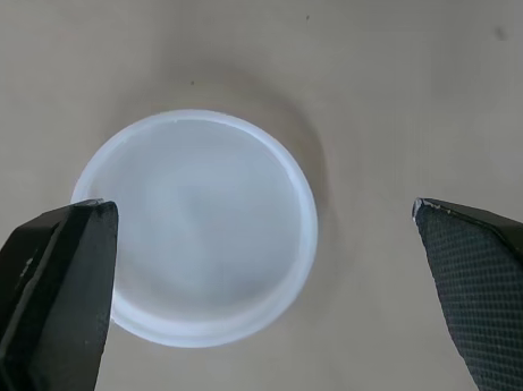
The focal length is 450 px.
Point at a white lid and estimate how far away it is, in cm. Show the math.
Position in the image: (201, 247)
Endpoints: (163, 112), (240, 339)
Size in the image = √((240 - 163)² + (339 - 112)²) = 240 px
Physical size ≈ 6.2 cm
Distance from the camera = focal length × physical size / size in the image = 450 × 6.2 / 240 = 11.6 cm
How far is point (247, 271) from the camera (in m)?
0.119
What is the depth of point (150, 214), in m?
0.117
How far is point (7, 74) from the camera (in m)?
0.114
